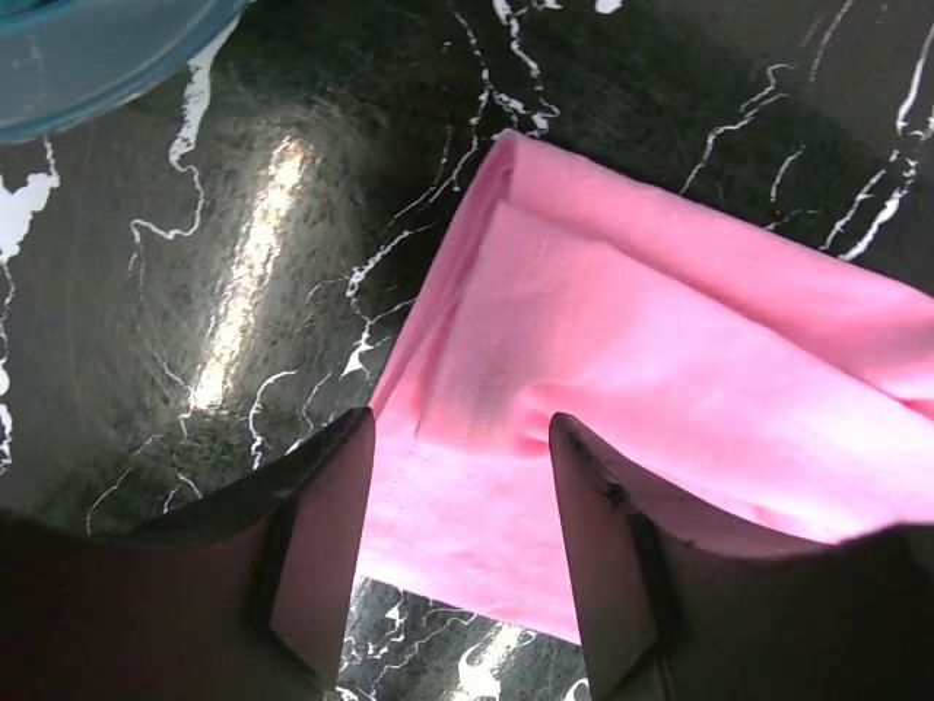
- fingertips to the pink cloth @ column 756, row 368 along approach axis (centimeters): 2.3
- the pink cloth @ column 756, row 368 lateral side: right
